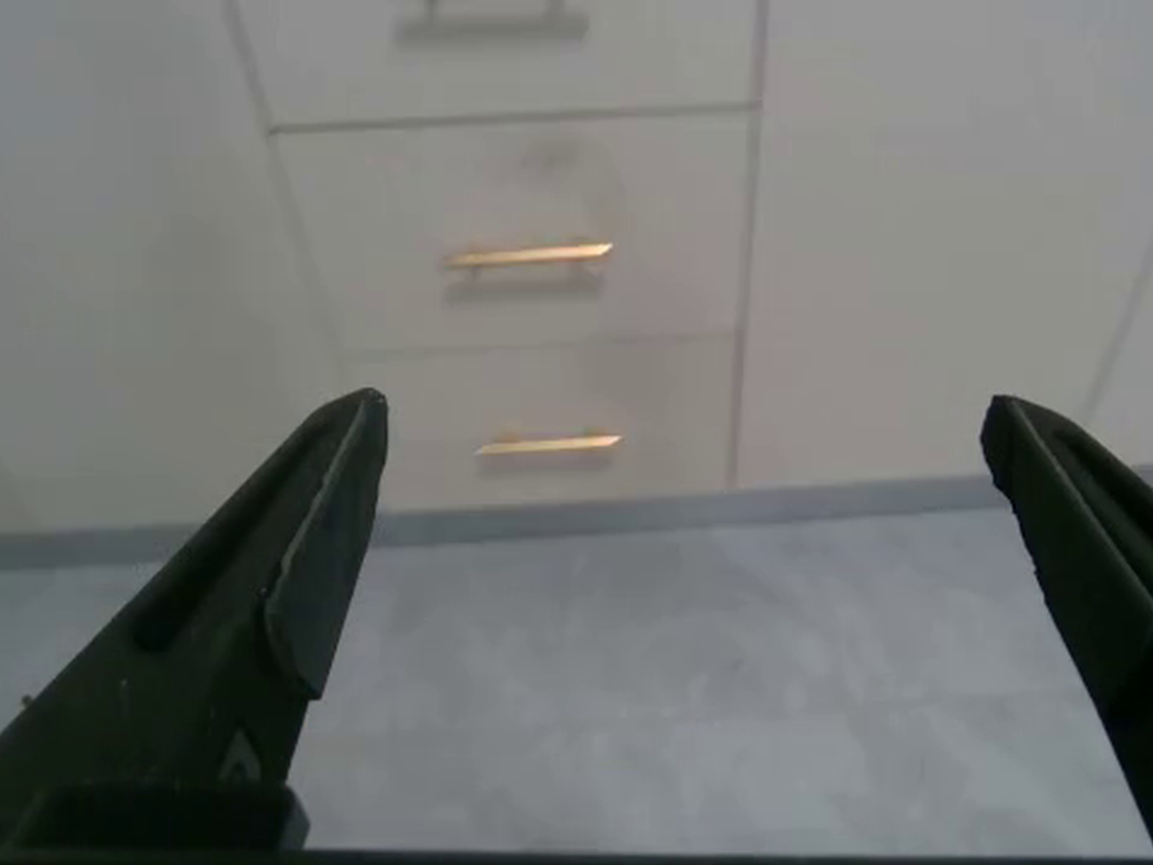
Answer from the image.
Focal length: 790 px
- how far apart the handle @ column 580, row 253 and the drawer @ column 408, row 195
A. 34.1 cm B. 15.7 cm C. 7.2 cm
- B. 15.7 cm
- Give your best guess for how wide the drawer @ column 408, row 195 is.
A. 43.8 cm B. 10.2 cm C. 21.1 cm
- C. 21.1 cm
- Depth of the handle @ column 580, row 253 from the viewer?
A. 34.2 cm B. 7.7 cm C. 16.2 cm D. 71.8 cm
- D. 71.8 cm
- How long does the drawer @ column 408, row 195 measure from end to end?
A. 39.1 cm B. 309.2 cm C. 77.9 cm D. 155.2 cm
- A. 39.1 cm
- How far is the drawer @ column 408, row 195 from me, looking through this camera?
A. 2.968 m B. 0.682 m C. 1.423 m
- B. 0.682 m
